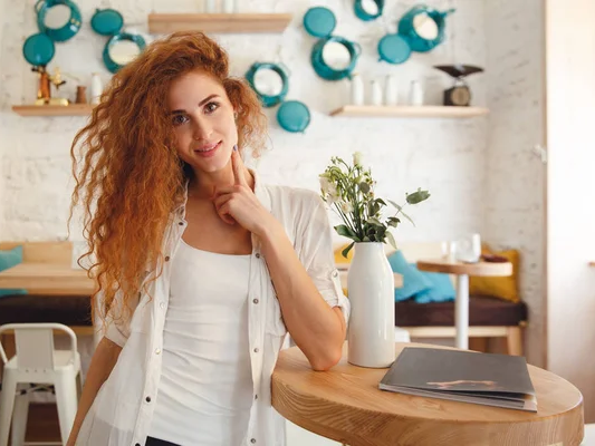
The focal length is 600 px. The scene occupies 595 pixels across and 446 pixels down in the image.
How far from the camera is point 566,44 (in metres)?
3.29

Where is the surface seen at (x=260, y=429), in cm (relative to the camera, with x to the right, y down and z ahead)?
(-7, 40, 117)

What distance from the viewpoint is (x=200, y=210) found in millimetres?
1353

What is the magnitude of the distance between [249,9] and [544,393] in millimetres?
3553

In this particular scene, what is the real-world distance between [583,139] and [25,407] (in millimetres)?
3075

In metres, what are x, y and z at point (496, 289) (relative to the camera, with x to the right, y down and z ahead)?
(1.24, 0.41, 3.80)

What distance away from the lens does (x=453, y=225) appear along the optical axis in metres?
4.22

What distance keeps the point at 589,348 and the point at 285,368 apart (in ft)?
8.76

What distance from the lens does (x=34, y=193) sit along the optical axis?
12.9 feet

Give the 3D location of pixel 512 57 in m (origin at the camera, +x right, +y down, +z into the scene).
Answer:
(1.35, -1.04, 3.81)

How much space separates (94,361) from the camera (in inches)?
51.0

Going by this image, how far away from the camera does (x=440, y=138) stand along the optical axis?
418 cm

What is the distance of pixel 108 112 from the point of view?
138 cm

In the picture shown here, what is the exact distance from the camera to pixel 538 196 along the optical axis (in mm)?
3484

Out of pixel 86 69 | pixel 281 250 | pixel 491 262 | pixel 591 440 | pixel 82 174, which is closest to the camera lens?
pixel 281 250

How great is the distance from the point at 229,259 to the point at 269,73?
2.94 m

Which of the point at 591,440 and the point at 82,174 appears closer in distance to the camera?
the point at 82,174

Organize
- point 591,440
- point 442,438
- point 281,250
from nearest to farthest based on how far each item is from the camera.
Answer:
point 442,438 < point 281,250 < point 591,440

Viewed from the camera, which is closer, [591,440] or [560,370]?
[591,440]

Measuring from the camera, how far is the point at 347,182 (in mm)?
1253

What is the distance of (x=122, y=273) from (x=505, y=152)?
320 centimetres

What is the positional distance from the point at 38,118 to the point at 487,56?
3.04 metres

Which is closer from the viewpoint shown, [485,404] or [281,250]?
[485,404]
